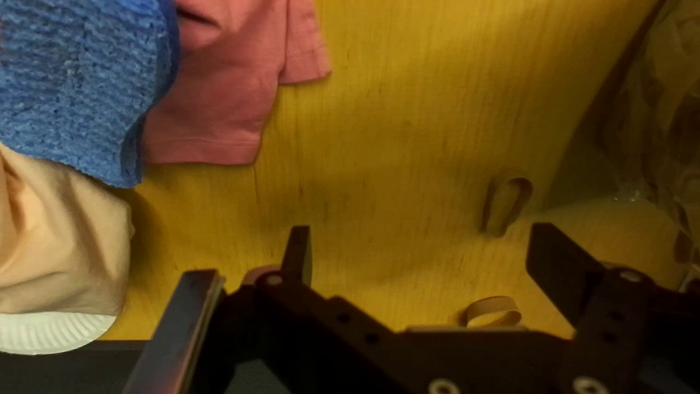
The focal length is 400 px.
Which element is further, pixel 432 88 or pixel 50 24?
pixel 432 88

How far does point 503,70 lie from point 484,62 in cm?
1.2

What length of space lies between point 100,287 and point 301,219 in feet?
0.428

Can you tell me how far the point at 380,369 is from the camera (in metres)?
0.073

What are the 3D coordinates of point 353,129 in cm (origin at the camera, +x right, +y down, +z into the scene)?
(0.3, -4.3, 25.4)

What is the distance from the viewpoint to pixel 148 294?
1.106 feet

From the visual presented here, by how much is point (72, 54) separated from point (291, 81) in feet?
0.356

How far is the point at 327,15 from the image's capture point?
0.220 m

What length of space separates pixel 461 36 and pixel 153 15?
0.159m

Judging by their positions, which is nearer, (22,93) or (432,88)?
(22,93)

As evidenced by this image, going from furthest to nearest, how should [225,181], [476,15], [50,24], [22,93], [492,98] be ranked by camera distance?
[225,181]
[492,98]
[476,15]
[22,93]
[50,24]

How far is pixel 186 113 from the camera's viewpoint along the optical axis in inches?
8.86

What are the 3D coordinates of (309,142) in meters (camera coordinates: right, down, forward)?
(-0.026, -0.036, 0.259)

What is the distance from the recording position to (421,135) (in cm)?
25.6

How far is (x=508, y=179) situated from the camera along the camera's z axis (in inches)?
10.44

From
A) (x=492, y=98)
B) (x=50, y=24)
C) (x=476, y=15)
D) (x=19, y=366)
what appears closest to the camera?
(x=50, y=24)

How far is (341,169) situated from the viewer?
0.882 feet

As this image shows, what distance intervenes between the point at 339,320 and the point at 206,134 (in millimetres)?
182

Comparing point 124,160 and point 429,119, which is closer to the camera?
point 124,160

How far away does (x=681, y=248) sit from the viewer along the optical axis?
305mm

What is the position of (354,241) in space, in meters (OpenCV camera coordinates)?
(0.004, 0.034, 0.304)

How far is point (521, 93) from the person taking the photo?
240 millimetres

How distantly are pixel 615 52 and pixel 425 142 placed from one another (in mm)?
116
